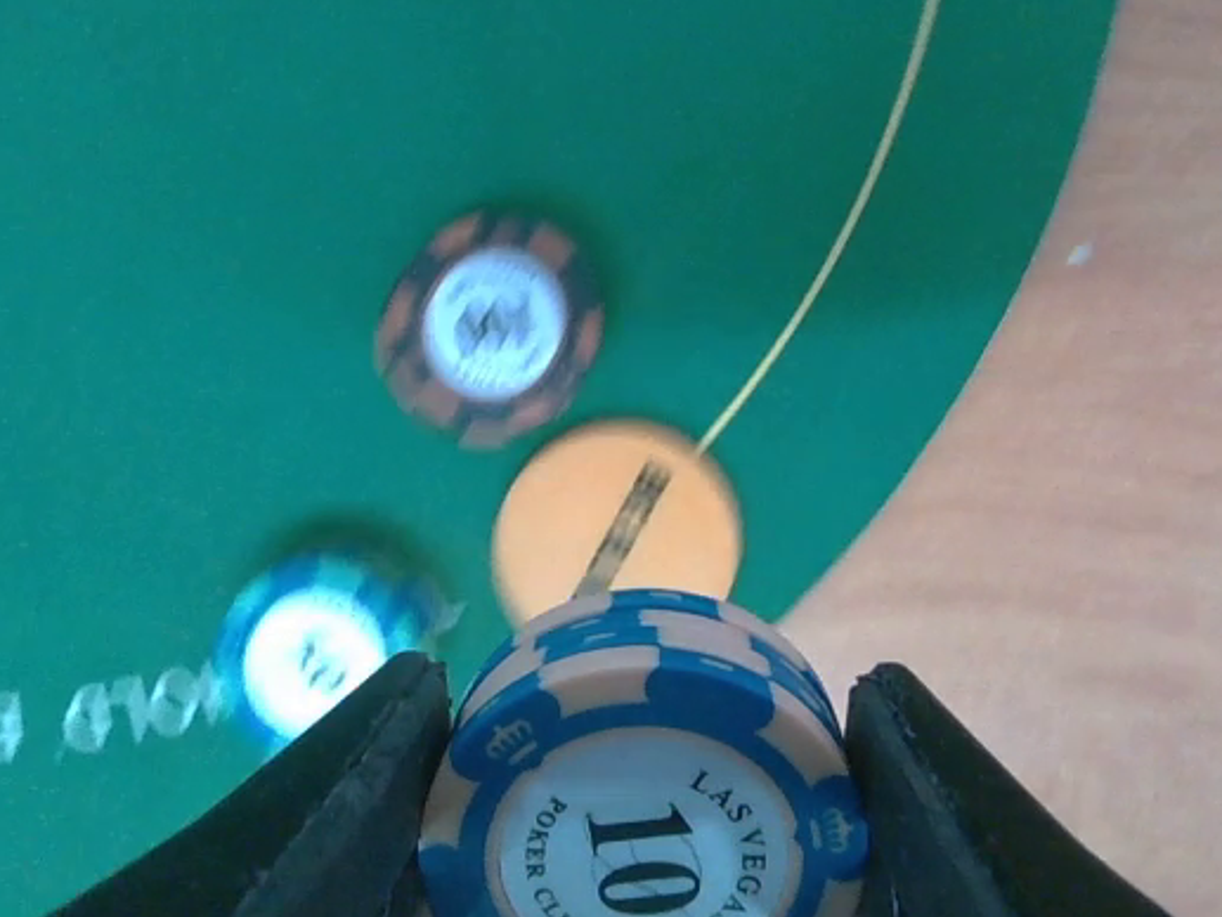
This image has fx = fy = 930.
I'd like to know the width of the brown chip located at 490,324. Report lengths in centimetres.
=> 4
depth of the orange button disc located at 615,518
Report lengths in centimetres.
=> 19
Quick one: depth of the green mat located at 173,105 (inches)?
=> 7
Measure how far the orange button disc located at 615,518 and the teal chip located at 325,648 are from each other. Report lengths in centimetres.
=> 6
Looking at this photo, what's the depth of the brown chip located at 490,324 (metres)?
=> 0.18
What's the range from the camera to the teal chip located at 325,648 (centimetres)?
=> 18
